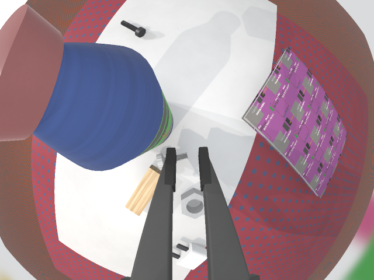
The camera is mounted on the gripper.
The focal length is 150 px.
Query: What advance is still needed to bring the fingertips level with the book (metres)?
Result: 0.037
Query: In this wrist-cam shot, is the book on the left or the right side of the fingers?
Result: right
